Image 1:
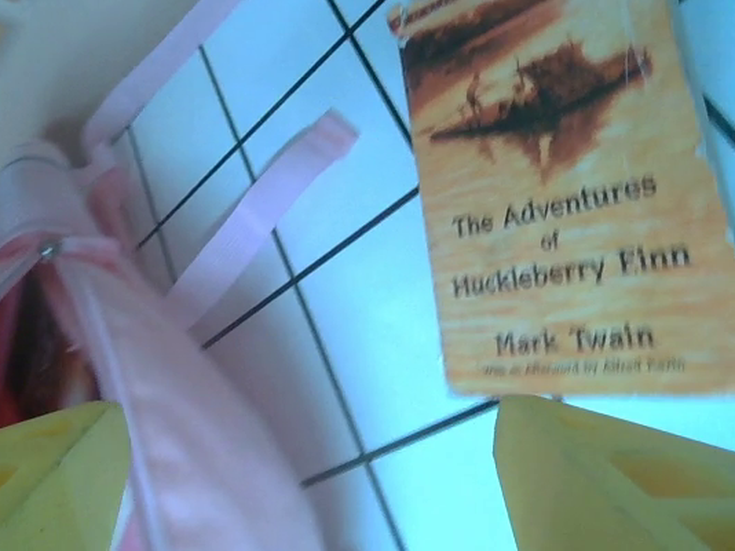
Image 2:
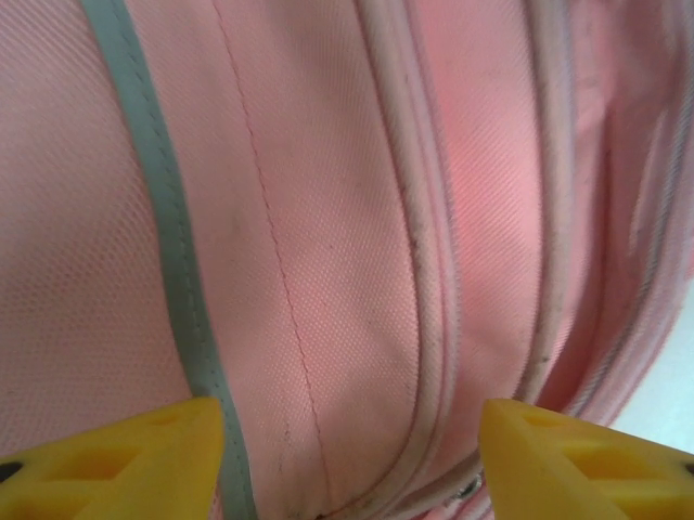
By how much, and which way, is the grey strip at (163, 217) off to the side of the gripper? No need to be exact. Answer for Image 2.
0.04 m left
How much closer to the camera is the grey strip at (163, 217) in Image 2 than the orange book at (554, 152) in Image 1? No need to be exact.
0.11 m
